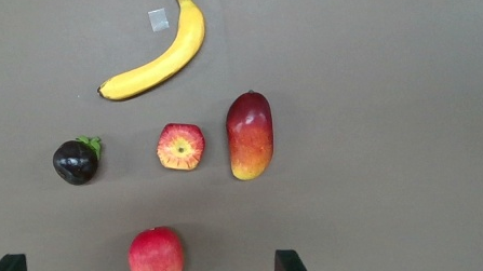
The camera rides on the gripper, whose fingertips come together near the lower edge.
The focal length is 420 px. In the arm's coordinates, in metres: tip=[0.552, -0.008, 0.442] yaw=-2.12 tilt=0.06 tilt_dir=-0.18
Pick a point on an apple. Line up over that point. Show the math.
Apple: pixel (180, 148)
Going straight down, the gripper lands at: (179, 139)
Offset right in the image ~ 0.001 m
Offset up in the image ~ -0.012 m
Image right, in the arm's axes = (cos(yaw), sin(yaw)) = (cos(-2.12), sin(-2.12)) = (-0.522, -0.853)
Image up, in the arm's axes = (-sin(yaw), cos(yaw)) = (0.853, -0.522)
Move = offset right * image right + offset up * image up = 0.001 * (-0.522, -0.853) + (-0.012) * (0.853, -0.522) = (-0.011, 0.005) m
New position = tip + move = (0.552, -0.008) + (-0.011, 0.005) = (0.541, -0.003) m
Distance to move = sqrt((-0.011)**2 + 0.005**2) = 0.012 m
Lined up before moving (within 0.02 m)? 0.012 < 0.02, so yes
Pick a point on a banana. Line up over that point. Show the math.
Banana: pixel (162, 56)
Going straight down, the gripper lands at: (179, 139)
Offset right in the image ~ -0.023 m
Offset up in the image ~ 0.112 m
Image right, in the arm's axes = (cos(yaw), sin(yaw)) = (cos(-2.12), sin(-2.12)) = (-0.522, -0.853)
Image up, in the arm's axes = (-sin(yaw), cos(yaw)) = (0.853, -0.522)
Move = offset right * image right + offset up * image up = -0.023 * (-0.522, -0.853) + 0.112 * (0.853, -0.522) = (0.108, -0.039) m
New position = tip + move = (0.552, -0.008) + (0.108, -0.039) = (0.660, -0.047) m
Distance to move = sqrt(0.108**2 + (-0.039)**2) = 0.115 m
Lined up before moving (within 0.02 m)? 0.115 >= 0.02, so no
